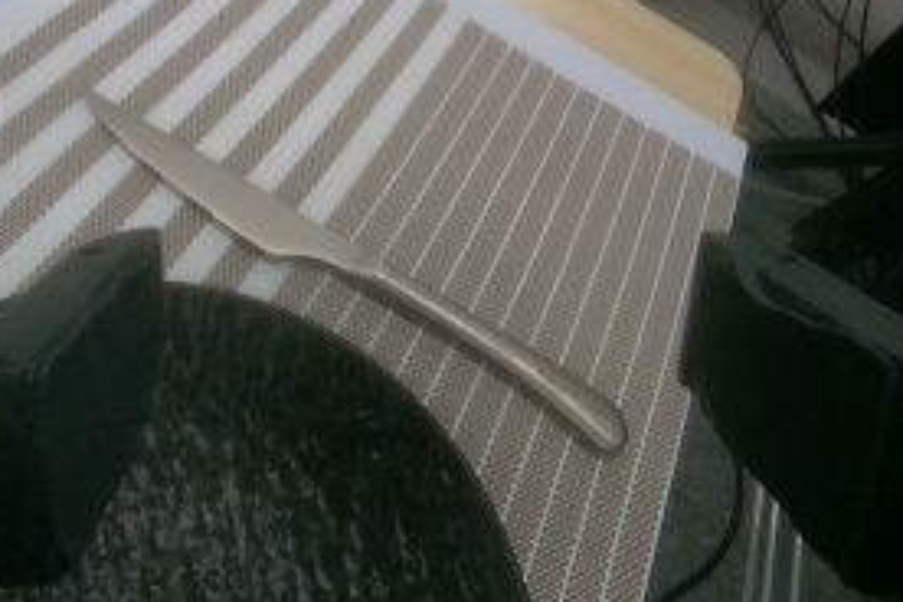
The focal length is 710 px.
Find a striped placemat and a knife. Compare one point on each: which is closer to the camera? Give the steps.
Striped placemat: pixel (453, 73), depth ≈ 32.6 cm
Knife: pixel (354, 260), depth ≈ 25.8 cm
Compare the depths: 25.8 < 32.6
Closer to the camera: knife
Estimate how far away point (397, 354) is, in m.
0.24
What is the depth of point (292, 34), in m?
0.31
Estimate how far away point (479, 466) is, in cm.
23.2
